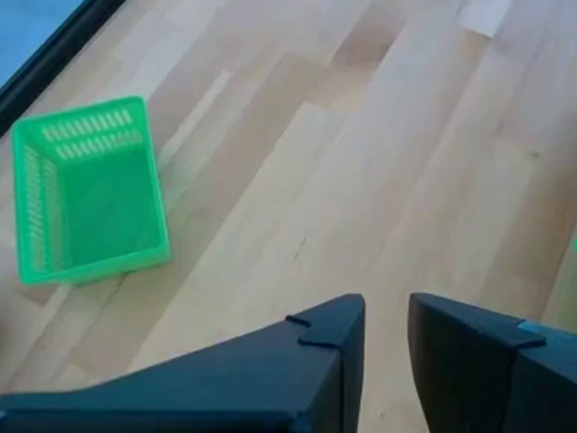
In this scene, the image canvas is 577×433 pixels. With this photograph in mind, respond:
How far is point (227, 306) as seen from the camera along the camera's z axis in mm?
423

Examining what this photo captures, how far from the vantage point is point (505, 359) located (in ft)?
0.205

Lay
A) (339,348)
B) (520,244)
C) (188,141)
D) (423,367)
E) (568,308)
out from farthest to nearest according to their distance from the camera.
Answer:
(188,141) → (520,244) → (568,308) → (423,367) → (339,348)

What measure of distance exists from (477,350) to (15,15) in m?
2.028

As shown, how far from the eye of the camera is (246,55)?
53.2cm

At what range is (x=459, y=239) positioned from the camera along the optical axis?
0.430 m

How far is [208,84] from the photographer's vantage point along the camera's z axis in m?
0.520

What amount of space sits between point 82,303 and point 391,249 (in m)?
0.271

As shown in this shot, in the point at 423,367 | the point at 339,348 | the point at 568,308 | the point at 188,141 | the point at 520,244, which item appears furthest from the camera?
the point at 188,141

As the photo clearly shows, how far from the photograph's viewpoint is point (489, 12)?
534mm

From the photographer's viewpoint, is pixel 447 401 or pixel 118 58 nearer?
pixel 447 401

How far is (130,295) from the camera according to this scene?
0.434 metres

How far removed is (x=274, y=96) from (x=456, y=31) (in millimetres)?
213

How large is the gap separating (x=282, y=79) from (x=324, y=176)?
0.398 feet

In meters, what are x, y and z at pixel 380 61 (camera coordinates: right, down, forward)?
(0.098, -0.164, 0.517)

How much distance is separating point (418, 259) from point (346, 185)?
0.320ft

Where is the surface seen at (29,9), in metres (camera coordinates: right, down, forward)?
(-0.855, -0.687, 1.750)

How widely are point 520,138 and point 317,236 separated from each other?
0.226 metres

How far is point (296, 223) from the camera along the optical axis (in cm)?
44.9

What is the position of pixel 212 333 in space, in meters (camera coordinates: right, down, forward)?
(-0.062, 0.098, 0.415)

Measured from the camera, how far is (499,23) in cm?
52.7

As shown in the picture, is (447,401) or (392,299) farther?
(392,299)

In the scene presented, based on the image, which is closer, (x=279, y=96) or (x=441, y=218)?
(x=441, y=218)
